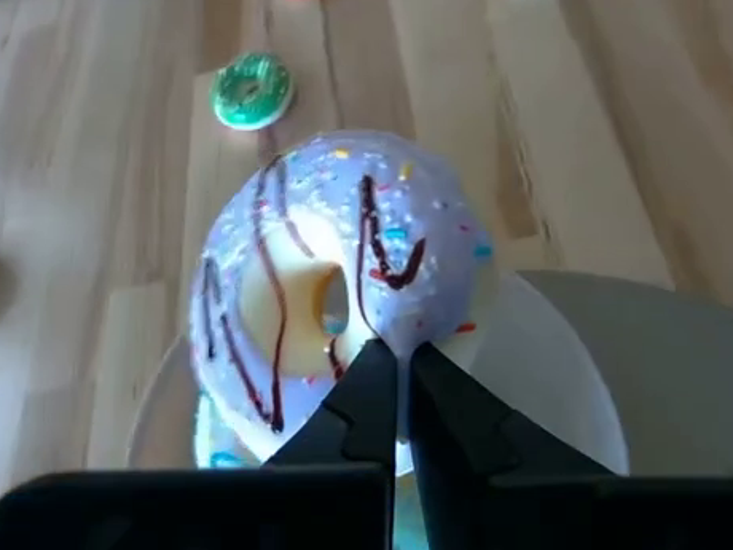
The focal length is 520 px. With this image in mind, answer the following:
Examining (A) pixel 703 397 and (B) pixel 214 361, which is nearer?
(B) pixel 214 361

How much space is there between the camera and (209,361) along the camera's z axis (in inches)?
4.93

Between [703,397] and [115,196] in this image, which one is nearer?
[703,397]

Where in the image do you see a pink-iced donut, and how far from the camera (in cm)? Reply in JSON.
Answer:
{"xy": [337, 276], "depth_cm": 12.3}

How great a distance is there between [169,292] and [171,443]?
0.078m

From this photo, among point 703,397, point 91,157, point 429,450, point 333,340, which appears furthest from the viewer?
point 91,157

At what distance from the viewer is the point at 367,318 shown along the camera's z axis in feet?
0.356

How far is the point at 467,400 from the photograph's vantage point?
0.078m

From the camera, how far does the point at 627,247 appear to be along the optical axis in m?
0.209

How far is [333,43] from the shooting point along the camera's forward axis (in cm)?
31.4

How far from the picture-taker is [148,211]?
0.295 metres

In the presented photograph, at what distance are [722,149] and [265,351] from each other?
210 mm

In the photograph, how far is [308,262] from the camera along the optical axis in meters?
0.121

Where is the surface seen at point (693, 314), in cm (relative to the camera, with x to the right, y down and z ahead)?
(12.1, 1.5, 19.0)

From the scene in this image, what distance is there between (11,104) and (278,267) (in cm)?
37.7

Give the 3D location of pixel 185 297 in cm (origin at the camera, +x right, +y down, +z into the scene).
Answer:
(-9.2, 1.1, 26.1)

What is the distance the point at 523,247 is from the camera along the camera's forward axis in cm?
22.1

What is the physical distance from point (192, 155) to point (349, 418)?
271mm
